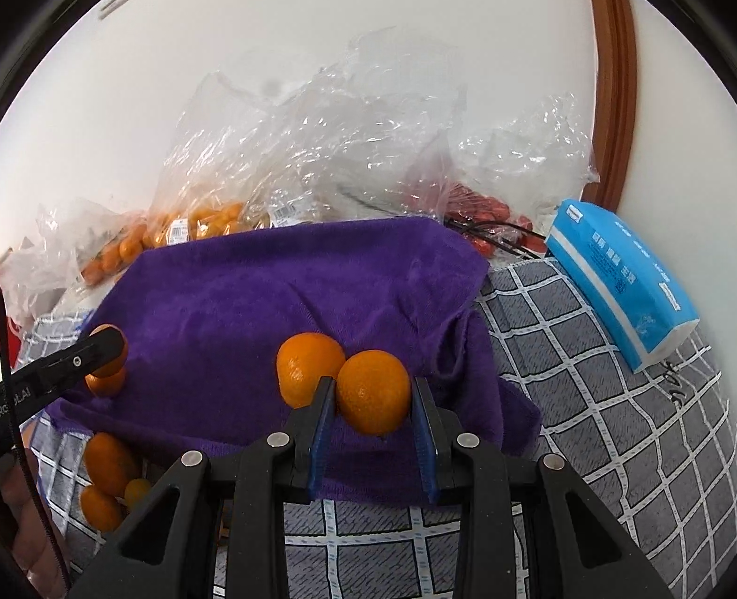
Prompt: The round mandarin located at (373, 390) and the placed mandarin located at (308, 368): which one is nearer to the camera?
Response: the round mandarin

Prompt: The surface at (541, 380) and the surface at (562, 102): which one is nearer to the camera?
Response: the surface at (541, 380)

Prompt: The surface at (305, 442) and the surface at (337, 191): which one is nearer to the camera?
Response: the surface at (305, 442)

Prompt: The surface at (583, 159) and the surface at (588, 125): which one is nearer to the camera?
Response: the surface at (583, 159)

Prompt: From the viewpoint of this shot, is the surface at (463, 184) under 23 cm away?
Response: no

